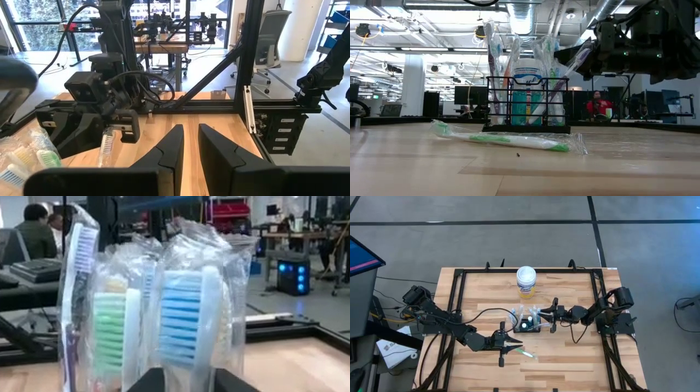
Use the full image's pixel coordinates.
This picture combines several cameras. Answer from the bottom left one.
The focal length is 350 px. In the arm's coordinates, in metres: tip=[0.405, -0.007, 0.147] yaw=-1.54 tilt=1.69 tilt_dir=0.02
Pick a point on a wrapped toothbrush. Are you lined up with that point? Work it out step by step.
Wrapped toothbrush: at (185, 337)
Going straight down, the gripper lands at: (188, 381)
Offset right in the picture ~ 0.000 m
Offset up in the picture ~ -0.002 m
Picture right, in the arm's axes = (cos(yaw), sin(yaw)) = (cos(-1.54), sin(-1.54)) = (0.031, -1.000)
Picture up, in the arm's axes = (-sin(yaw), cos(yaw)) = (1.000, 0.031)
Move = offset right * picture right + offset up * picture up = 0.000 * (0.031, -1.000) + (-0.002) * (1.000, 0.031) = (-0.002, 0.000) m
New position = tip + move = (0.405, -0.007) + (-0.002, 0.000) = (0.403, -0.007) m
Length of the move = sqrt((-0.002)**2 + 0.000**2) = 0.002 m
Lined up (within 0.02 m)? 0.002 < 0.02, so yes
